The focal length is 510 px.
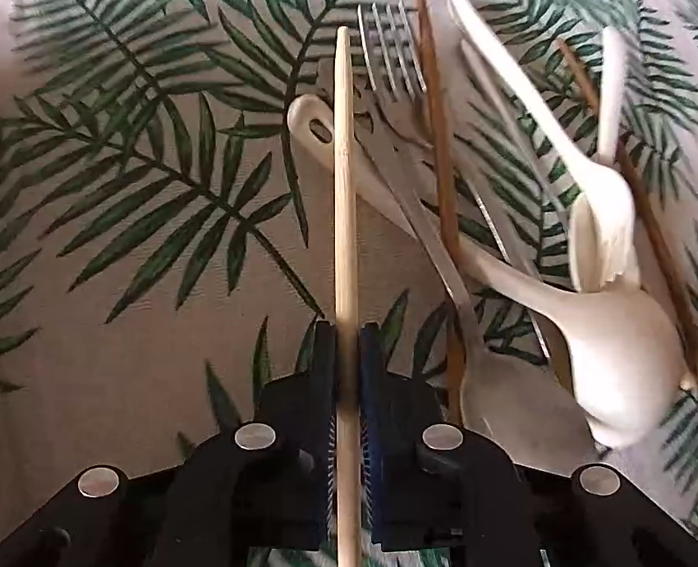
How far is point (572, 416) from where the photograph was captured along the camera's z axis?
0.152 m

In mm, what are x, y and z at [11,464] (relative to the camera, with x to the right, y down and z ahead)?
(-90, 53, 109)

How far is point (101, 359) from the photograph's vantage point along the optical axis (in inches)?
5.04

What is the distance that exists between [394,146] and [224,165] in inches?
2.36

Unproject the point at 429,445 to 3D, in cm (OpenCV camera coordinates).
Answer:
(1.3, 2.8, 8.2)

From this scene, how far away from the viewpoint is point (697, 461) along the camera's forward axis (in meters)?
0.162

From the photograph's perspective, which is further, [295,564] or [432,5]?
[432,5]

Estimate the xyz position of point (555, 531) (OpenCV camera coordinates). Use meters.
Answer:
(0.033, 0.041, 0.070)

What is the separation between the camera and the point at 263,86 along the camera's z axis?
6.64 inches

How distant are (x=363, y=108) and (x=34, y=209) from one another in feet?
0.391

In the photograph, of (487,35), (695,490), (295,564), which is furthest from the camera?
(487,35)

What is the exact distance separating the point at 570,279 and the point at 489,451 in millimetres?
114

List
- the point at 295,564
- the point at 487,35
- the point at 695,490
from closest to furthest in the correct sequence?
the point at 295,564, the point at 695,490, the point at 487,35

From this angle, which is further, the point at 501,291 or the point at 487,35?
the point at 487,35

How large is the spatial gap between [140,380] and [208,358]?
2.0cm

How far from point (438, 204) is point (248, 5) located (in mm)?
112

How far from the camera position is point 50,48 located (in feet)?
0.501

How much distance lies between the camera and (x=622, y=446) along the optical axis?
15.6 centimetres

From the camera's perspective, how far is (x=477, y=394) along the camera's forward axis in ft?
0.483

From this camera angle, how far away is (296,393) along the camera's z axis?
9.9cm

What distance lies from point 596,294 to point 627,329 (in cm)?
1.6

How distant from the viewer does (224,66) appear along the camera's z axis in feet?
0.552

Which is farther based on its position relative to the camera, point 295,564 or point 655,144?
point 655,144
